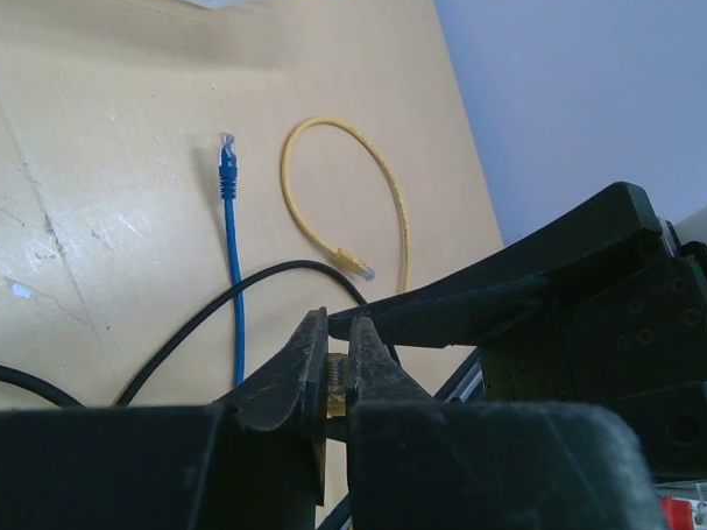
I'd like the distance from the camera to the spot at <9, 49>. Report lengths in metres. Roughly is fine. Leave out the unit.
0.24

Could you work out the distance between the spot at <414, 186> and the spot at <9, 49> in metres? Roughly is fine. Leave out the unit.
0.38

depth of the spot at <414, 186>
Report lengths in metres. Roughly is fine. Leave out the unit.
0.53

